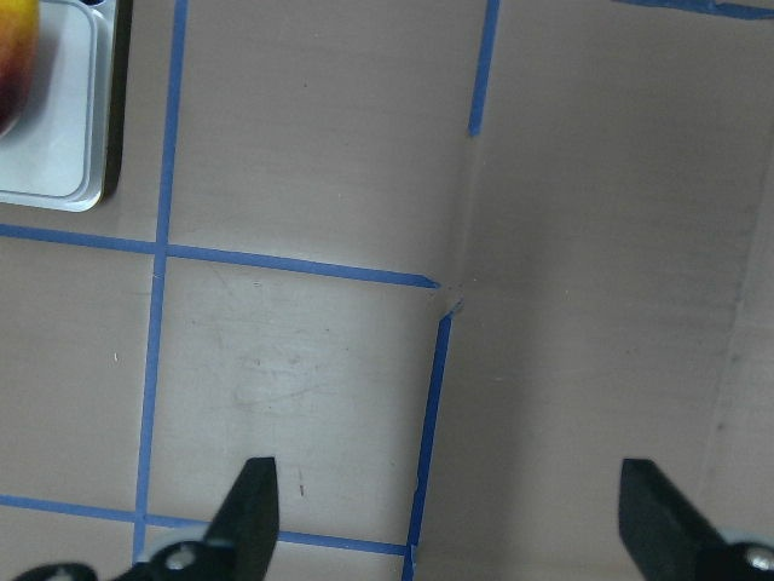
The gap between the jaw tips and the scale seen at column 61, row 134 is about 40.2 centimeters.
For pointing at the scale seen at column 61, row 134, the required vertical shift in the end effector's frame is up.
